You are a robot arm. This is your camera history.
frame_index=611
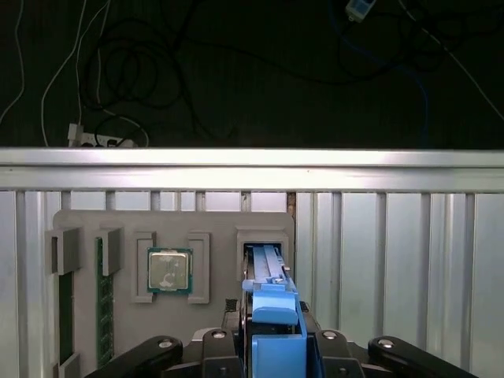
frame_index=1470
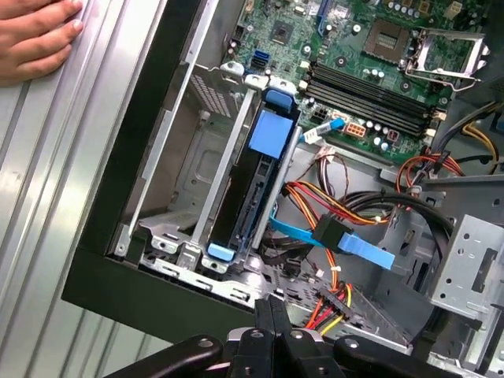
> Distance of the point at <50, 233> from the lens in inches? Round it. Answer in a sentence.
The z-distance from the camera to the point at <50, 233> is 14 inches.
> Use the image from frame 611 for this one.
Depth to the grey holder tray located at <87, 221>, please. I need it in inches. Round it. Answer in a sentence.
The grey holder tray located at <87, 221> is at a depth of 10 inches.
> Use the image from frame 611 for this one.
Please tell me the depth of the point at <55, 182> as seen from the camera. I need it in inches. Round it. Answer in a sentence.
The distance between the camera and the point at <55, 182> comes out to 11 inches.
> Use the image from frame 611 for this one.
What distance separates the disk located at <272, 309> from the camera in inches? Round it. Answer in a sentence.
The image puts the disk located at <272, 309> at a depth of 5 inches.
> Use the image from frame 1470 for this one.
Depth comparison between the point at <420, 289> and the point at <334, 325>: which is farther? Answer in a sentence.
Of the pair the point at <420, 289> and the point at <334, 325>, the one farther out is the point at <420, 289>.
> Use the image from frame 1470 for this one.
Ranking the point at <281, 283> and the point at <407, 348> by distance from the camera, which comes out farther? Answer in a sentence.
Ranking the point at <281, 283> and the point at <407, 348> by depth, the farther comes out as the point at <281, 283>.
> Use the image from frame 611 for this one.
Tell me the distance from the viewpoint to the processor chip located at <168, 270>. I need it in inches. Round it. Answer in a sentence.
The camera sees the processor chip located at <168, 270> at a depth of 10 inches.
